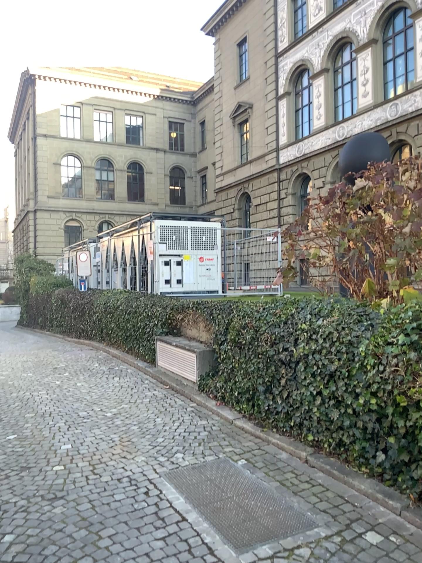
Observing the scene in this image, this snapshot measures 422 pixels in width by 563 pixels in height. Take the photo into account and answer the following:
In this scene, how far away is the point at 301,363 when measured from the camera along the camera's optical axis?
175 inches

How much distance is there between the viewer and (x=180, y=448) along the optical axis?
4398 millimetres

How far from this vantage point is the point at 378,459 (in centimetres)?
352

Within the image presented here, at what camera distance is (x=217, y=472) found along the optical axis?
12.6ft

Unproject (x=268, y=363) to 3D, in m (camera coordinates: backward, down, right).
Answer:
(-4.93, 0.93, 0.61)

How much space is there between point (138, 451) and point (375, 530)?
2.22m

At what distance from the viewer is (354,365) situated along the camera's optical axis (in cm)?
376

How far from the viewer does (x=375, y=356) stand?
3.56m

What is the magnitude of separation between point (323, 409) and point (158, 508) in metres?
1.63

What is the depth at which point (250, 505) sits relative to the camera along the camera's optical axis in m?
3.30

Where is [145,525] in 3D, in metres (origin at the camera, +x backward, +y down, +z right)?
(-3.11, 1.67, -0.43)

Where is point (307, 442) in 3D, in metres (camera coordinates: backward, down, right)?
(-4.27, 1.52, 0.89)

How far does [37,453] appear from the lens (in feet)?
14.3

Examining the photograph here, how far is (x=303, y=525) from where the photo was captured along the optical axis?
304 cm
